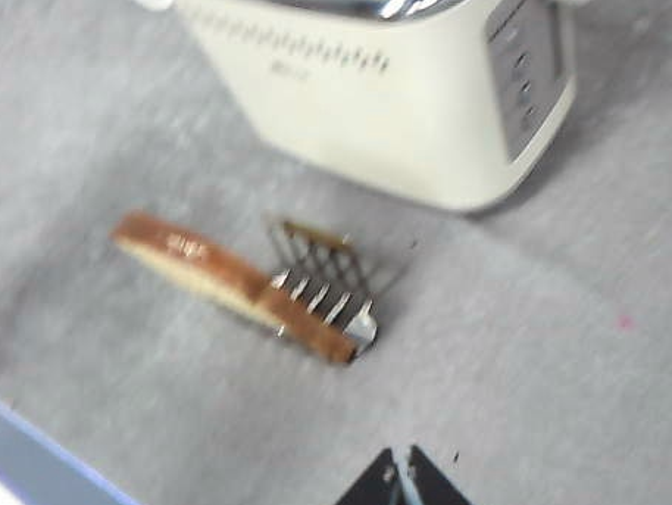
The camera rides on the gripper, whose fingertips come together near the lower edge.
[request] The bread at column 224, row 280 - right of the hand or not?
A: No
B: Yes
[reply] A
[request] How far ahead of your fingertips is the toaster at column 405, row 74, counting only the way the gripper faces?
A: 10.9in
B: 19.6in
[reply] A
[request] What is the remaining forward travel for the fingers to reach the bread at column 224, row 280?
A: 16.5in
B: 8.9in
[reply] B
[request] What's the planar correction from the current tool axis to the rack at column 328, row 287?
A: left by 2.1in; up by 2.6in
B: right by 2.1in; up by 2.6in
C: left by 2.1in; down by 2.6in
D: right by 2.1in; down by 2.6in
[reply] C
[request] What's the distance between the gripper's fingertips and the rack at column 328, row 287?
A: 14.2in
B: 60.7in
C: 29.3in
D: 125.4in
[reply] A
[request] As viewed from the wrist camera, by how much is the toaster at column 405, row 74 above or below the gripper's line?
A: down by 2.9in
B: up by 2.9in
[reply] B
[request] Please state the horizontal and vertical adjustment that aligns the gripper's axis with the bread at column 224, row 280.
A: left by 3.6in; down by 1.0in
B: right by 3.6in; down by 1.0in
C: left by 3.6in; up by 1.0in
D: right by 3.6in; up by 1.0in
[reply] A
